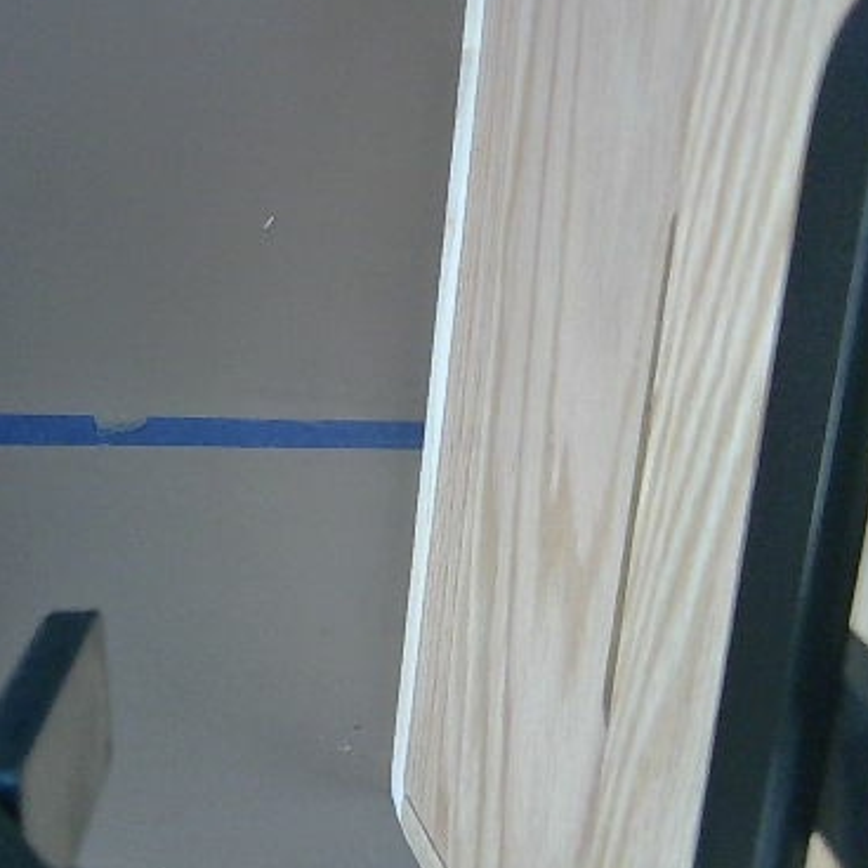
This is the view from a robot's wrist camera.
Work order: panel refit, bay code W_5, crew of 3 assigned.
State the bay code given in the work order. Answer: W_5
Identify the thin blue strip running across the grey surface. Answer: It looks like a strip of blue tape.
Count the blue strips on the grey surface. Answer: There is one blue strip.
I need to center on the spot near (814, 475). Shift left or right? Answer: right
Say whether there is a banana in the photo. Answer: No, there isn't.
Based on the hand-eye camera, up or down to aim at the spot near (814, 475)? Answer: up
